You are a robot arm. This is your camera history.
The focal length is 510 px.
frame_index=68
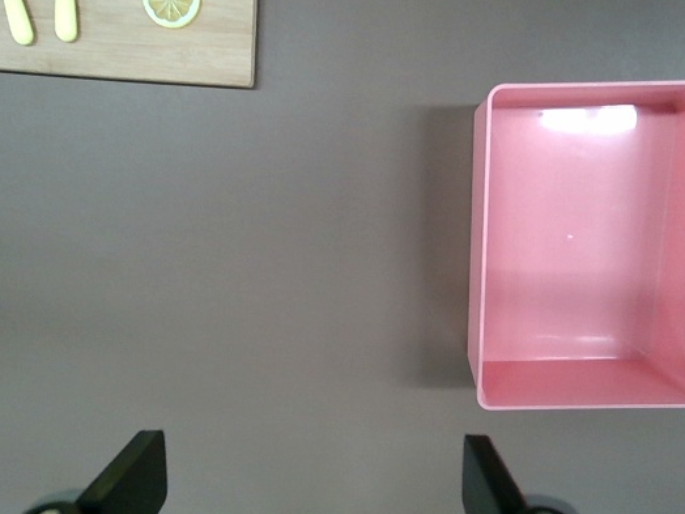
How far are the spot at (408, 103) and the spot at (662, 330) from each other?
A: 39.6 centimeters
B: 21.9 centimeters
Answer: A: 39.6 centimeters
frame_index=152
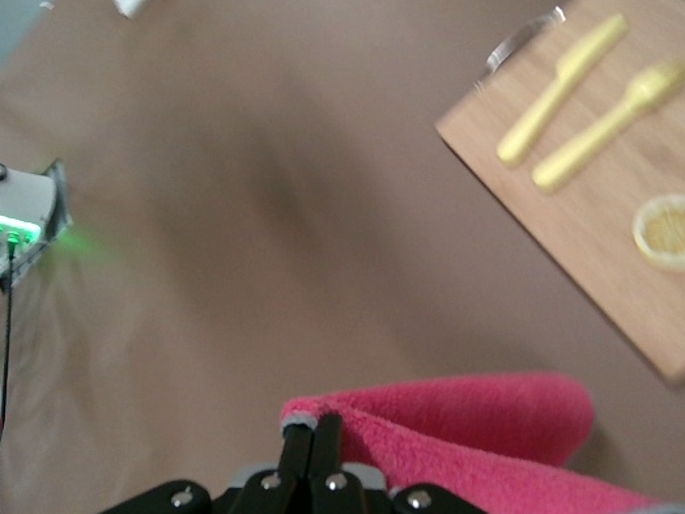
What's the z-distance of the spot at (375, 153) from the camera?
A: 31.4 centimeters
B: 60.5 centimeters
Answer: B: 60.5 centimeters
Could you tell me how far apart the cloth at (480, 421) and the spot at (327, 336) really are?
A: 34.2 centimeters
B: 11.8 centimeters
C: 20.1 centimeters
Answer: A: 34.2 centimeters
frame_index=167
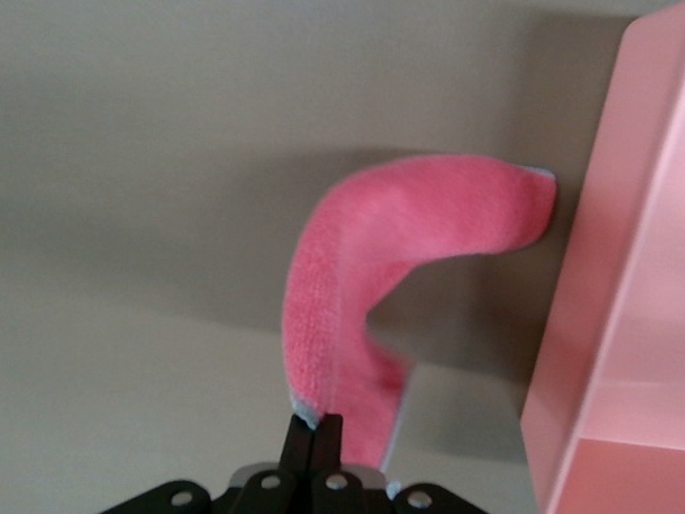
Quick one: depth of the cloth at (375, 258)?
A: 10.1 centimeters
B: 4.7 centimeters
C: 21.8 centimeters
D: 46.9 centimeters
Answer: C: 21.8 centimeters
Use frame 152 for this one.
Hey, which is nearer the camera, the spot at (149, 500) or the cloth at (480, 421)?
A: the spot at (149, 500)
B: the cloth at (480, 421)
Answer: A: the spot at (149, 500)
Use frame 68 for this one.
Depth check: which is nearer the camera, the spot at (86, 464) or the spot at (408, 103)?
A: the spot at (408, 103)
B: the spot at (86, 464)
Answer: A: the spot at (408, 103)
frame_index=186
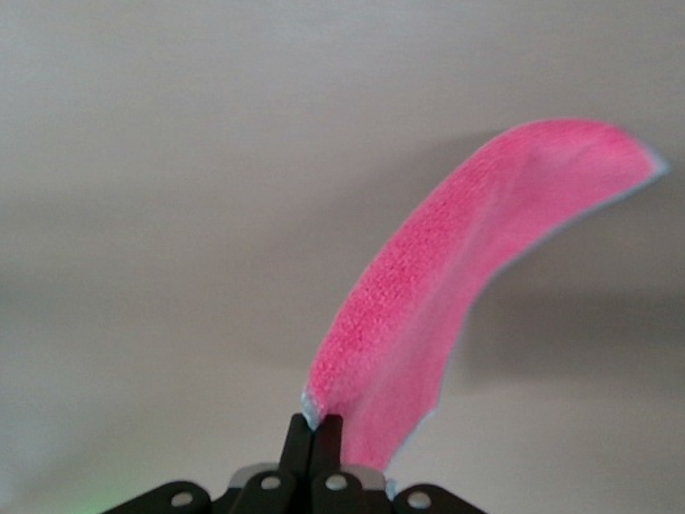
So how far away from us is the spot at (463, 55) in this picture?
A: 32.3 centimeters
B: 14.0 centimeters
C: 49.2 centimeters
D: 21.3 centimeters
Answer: A: 32.3 centimeters
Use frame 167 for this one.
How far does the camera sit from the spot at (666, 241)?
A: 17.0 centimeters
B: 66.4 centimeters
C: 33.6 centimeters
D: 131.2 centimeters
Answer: C: 33.6 centimeters
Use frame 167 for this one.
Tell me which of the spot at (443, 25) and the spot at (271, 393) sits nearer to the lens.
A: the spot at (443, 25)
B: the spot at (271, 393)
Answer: A: the spot at (443, 25)
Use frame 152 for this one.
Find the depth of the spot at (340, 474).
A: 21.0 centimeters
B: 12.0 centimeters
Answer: B: 12.0 centimeters
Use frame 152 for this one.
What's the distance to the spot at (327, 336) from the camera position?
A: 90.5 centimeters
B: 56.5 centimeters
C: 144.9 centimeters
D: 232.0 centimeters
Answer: B: 56.5 centimeters
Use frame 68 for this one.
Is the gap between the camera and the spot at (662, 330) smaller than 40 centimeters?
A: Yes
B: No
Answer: B: No
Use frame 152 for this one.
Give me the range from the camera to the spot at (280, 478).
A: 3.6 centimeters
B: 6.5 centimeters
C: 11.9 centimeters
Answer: C: 11.9 centimeters
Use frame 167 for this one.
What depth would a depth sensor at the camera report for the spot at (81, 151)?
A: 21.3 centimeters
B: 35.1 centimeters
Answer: B: 35.1 centimeters
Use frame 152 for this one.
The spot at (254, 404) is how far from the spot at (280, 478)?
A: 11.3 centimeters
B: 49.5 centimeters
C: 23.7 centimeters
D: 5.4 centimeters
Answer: B: 49.5 centimeters
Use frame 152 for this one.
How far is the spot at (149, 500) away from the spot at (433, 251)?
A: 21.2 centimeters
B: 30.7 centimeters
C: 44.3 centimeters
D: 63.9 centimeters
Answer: C: 44.3 centimeters
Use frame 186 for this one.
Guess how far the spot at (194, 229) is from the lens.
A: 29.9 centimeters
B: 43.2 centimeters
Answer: B: 43.2 centimeters
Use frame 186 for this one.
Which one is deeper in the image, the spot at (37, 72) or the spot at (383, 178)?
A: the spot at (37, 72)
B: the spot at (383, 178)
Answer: A: the spot at (37, 72)
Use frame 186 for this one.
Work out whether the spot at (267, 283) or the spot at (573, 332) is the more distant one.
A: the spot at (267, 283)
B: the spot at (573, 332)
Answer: A: the spot at (267, 283)
